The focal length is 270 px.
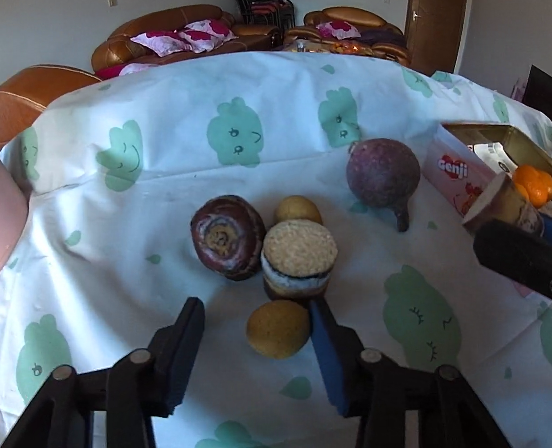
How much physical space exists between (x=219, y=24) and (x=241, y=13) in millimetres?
1132

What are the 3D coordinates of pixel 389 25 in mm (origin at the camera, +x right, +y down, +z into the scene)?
(1596, -2693, 2732)

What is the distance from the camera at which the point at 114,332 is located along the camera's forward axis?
0.107 m

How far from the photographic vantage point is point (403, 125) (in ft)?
0.788

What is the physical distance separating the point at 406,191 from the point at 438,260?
0.157 ft

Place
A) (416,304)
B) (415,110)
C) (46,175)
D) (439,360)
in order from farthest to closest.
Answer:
(415,110) → (46,175) → (416,304) → (439,360)

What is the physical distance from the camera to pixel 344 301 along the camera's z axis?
13.1cm

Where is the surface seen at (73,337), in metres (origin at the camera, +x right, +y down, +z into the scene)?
(-0.103, 0.058, 0.103)

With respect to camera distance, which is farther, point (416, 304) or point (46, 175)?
point (46, 175)

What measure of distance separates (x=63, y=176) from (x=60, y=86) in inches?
35.28

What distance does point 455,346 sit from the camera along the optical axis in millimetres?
112

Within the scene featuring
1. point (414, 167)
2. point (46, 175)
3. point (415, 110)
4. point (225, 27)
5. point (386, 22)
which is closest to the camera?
point (414, 167)

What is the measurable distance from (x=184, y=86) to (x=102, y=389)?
0.724 feet

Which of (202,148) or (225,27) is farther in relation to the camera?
(225,27)

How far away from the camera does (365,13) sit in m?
2.749

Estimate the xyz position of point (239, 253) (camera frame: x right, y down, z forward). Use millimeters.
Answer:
(-17, 14, 128)

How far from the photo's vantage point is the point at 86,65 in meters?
1.634

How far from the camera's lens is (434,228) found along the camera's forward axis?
16.7 cm

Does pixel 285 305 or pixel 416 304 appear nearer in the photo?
pixel 285 305

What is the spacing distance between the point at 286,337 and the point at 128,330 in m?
0.076

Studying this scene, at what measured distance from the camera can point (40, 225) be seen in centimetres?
14.3

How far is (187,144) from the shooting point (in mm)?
202

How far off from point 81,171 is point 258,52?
0.191 m
